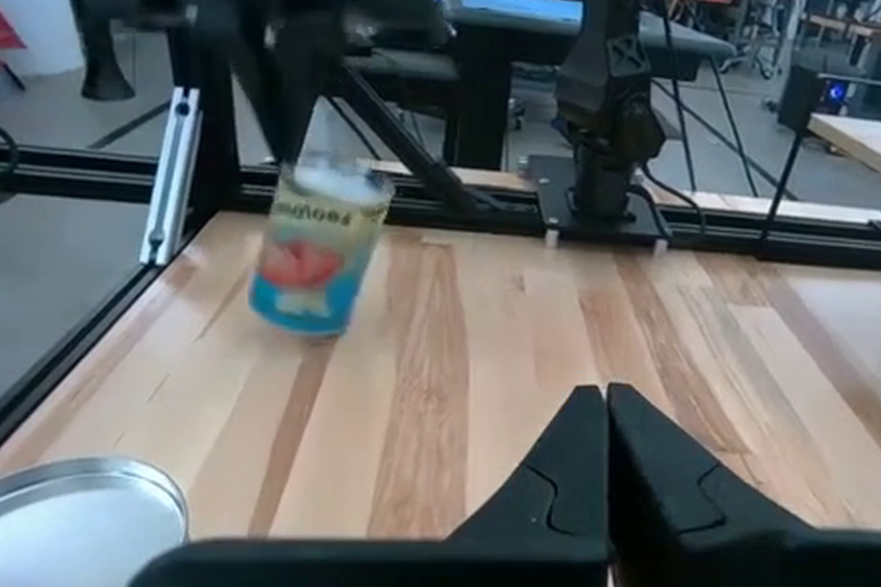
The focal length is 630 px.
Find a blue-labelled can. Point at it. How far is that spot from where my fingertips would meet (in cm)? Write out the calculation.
Where the fingertips would meet: at (595, 414), depth ≈ 10.9 cm
Blue-labelled can: at (330, 200), depth ≈ 38.8 cm
Forward = object depth - fingertip depth = 38.8 - 10.9 = 27.9 cm
Right of the fingertips ≈ -13.7 cm
Down from the fingertips ≈ -8.4 cm
Straight-line distance = √(forward² + right² + down²) = √(27.9² + (-13.7)² + (-8.4)²) = 32.2 cm
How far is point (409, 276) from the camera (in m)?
0.519
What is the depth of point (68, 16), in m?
3.393
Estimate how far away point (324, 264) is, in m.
0.405
